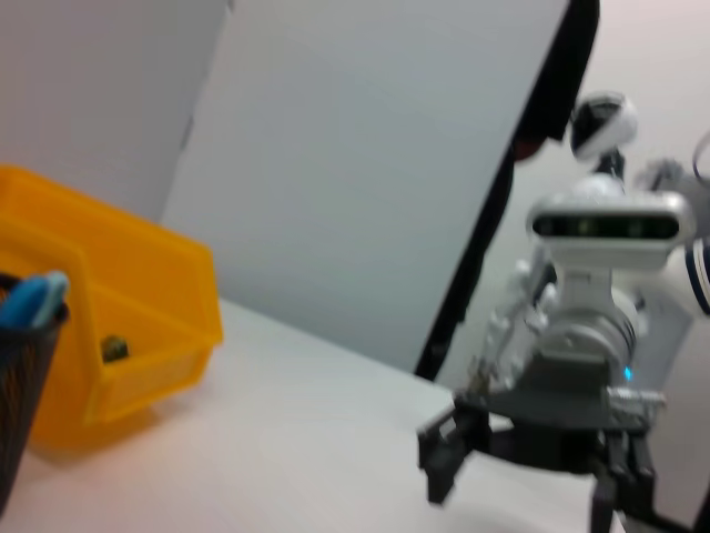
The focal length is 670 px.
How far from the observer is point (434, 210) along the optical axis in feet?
2.860

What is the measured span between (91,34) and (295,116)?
295 mm

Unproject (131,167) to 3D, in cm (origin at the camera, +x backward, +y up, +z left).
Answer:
(-76.2, 11.4, 24.2)

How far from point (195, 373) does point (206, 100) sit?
18.68 inches

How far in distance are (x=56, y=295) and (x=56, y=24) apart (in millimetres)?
352

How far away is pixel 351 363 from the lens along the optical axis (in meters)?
0.758

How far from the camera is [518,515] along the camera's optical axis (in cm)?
52.8

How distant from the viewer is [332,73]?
843 millimetres

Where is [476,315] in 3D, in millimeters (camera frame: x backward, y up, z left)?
(-2499, -174, -476)

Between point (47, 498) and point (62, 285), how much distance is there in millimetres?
123

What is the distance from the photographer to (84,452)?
0.399m

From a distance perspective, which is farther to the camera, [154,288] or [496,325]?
[496,325]

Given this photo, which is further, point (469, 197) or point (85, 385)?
point (469, 197)

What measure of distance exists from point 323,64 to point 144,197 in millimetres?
273

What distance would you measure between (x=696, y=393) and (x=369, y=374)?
1974mm

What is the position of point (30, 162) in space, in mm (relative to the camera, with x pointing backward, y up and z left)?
(-596, 93, 277)

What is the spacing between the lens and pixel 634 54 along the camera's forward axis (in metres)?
2.515

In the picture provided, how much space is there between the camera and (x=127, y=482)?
385 millimetres

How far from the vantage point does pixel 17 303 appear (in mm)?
285

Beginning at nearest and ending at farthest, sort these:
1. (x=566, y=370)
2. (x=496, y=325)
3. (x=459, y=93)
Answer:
(x=566, y=370) < (x=459, y=93) < (x=496, y=325)

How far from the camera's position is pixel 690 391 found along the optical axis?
2317mm

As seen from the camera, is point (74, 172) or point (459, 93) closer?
point (74, 172)

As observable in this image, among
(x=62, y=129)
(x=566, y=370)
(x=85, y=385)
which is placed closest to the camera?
(x=85, y=385)
